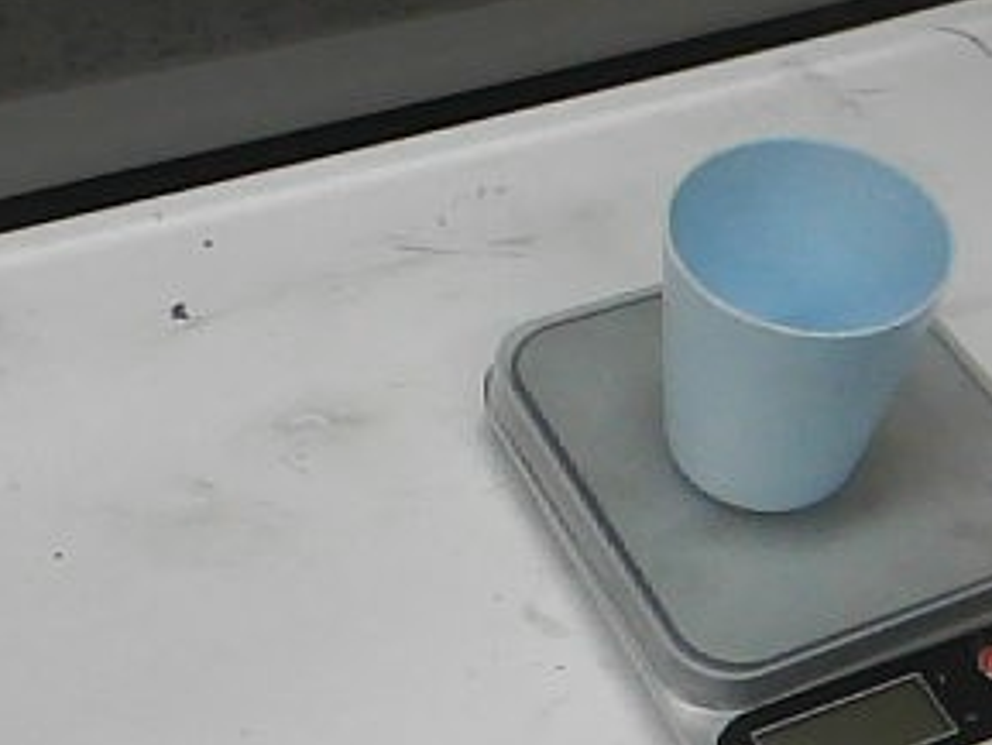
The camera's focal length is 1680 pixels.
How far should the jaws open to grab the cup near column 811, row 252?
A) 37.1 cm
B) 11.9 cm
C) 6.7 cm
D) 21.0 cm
C)

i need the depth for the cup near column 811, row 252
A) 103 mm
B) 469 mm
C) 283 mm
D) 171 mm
B)

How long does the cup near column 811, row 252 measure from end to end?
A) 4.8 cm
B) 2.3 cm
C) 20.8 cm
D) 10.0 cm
D)

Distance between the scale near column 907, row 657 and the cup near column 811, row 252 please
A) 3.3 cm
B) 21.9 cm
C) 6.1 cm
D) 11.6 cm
D)

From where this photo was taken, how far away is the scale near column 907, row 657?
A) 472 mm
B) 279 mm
A)

